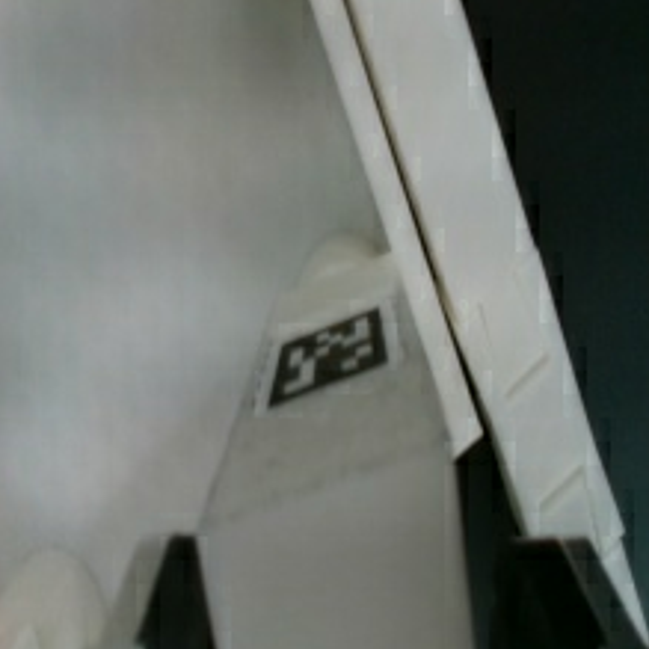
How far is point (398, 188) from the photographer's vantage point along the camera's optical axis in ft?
0.369

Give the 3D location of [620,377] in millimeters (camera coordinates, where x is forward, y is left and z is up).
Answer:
(145, -92, -9)

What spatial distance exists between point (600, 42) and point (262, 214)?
0.330ft

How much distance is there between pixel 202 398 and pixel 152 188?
0.130ft

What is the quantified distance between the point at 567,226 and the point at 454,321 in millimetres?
49

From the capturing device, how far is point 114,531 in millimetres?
159

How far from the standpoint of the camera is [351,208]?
13.9cm

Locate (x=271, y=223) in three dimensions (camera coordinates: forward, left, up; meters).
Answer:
(0.141, 0.016, 0.017)

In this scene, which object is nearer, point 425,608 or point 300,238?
point 425,608

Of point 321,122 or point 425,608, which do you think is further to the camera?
point 321,122

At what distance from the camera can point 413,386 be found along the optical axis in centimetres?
6.5

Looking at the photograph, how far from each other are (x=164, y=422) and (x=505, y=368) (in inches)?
4.09

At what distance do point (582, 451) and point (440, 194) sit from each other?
2.07 inches

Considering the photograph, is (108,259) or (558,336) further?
(108,259)

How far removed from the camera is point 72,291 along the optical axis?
0.481ft

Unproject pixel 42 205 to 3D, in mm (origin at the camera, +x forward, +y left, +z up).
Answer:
(143, 85, 20)

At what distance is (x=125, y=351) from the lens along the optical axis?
14.9 centimetres

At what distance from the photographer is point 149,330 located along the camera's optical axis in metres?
0.148

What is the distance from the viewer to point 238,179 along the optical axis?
14.0 cm

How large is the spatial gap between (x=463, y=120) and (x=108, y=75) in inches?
3.93

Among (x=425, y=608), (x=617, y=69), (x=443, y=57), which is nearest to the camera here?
(x=425, y=608)

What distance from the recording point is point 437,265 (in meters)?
0.115

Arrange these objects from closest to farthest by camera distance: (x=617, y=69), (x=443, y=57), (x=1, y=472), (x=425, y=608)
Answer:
(x=425, y=608) < (x=443, y=57) < (x=617, y=69) < (x=1, y=472)
